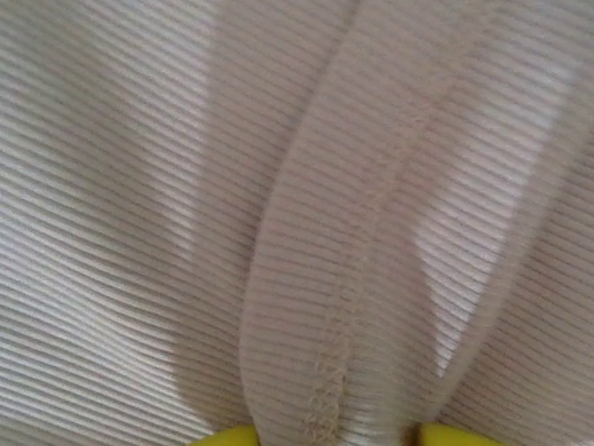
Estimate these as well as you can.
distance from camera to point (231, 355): 9 cm
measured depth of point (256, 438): 8 cm
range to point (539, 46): 8 cm
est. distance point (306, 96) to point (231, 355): 4 cm
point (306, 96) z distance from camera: 8 cm
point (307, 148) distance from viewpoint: 8 cm
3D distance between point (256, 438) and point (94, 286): 3 cm
